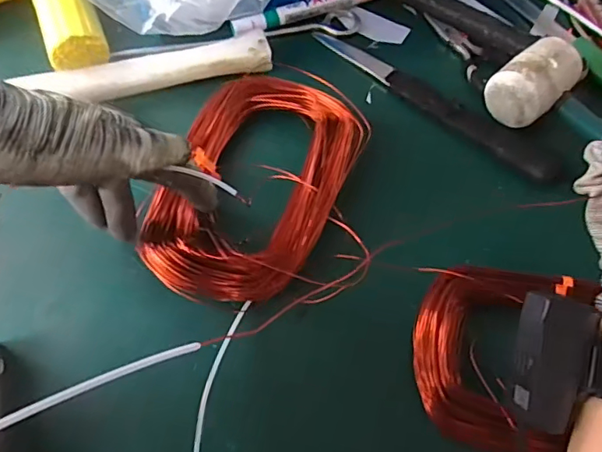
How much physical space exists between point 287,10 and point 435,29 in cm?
13.5

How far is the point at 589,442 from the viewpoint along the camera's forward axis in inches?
10.22

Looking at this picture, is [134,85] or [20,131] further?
[134,85]

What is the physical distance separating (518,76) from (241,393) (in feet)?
0.961

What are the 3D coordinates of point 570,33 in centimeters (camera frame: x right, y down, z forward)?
(24.3, -17.4, 44.8)

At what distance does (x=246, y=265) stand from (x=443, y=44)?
273 millimetres

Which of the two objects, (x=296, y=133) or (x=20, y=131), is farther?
(x=296, y=133)

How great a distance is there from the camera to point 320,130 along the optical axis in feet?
1.221

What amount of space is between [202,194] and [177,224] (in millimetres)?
36

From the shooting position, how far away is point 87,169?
0.260 m

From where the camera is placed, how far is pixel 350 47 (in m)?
0.457

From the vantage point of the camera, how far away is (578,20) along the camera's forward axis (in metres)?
0.460

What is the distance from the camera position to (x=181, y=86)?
42.9 cm

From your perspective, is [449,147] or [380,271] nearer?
[380,271]

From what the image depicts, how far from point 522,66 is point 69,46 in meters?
0.343

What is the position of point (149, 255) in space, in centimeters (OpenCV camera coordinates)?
(-10.3, 2.0, 35.5)

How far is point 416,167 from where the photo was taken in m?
0.405

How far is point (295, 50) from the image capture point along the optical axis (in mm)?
453

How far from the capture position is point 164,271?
0.352 m

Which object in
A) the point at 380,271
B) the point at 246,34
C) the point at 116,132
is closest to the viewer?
the point at 116,132

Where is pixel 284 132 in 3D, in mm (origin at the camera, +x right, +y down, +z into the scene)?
(-13, -76, 417)

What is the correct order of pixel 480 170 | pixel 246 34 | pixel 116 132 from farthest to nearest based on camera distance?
1. pixel 246 34
2. pixel 480 170
3. pixel 116 132

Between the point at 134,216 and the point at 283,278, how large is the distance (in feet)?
0.366
